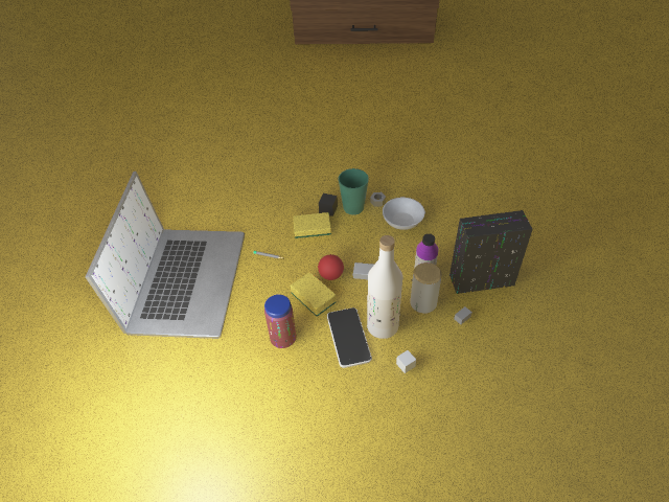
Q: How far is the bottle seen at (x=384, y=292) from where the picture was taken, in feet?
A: It's about 4.1 ft away.
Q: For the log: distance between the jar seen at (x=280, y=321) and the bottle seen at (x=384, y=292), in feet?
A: My estimate is 0.8 ft.
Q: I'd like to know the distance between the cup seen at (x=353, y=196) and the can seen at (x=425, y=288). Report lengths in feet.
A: Close to 1.2 ft.
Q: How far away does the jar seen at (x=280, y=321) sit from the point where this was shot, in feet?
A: Roughly 4.3 ft from the viewpoint.
